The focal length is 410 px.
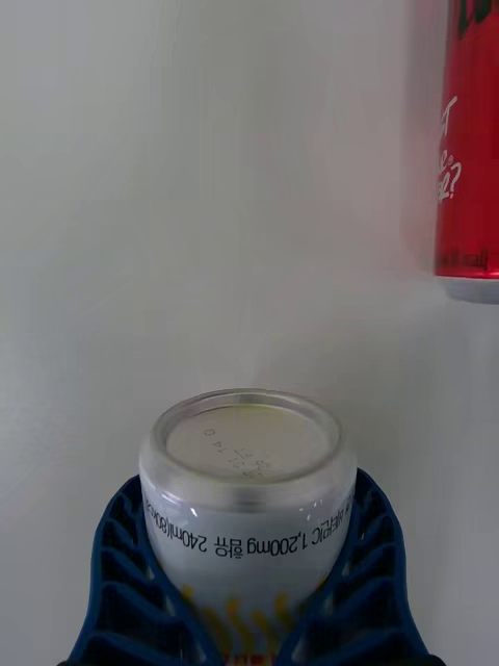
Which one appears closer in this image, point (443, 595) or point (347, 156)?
point (347, 156)

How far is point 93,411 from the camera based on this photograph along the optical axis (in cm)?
14.2

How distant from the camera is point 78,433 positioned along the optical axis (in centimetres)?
14.3

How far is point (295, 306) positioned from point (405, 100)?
68mm

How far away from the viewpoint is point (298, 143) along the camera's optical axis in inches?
4.82

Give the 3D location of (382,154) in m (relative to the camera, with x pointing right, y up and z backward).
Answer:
(0.040, 0.054, -0.121)

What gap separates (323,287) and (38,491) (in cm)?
12.6

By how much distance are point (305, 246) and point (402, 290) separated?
3.4 centimetres

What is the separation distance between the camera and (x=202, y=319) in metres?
0.134

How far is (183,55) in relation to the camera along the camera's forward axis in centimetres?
12.0

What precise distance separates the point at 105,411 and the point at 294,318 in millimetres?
73

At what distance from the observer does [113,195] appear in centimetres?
12.8

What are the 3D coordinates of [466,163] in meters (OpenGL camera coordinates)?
(0.049, 0.038, -0.091)

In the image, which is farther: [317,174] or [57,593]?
[57,593]

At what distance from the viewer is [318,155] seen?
0.123 metres

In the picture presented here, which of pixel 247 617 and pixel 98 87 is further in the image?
pixel 98 87

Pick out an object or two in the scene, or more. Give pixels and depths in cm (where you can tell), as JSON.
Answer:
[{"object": "slim orange-and-white metal can", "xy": [248, 489]}, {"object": "white table", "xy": [208, 209], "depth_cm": 12.7}]

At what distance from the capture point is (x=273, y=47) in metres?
0.118
